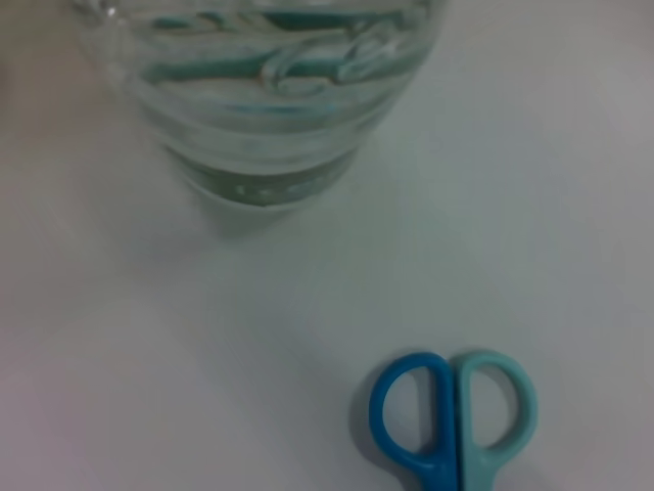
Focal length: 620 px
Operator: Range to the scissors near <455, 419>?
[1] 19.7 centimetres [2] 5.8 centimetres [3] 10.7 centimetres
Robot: 1
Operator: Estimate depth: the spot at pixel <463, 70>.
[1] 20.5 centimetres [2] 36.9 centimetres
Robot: 1
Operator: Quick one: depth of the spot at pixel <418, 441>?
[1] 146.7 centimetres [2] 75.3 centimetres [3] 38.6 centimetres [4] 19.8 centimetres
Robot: 4
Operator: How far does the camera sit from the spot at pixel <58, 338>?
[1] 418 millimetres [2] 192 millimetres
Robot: 2
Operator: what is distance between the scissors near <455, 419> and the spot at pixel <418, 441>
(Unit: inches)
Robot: 0.5 inches
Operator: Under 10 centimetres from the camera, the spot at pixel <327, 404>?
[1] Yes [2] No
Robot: 2
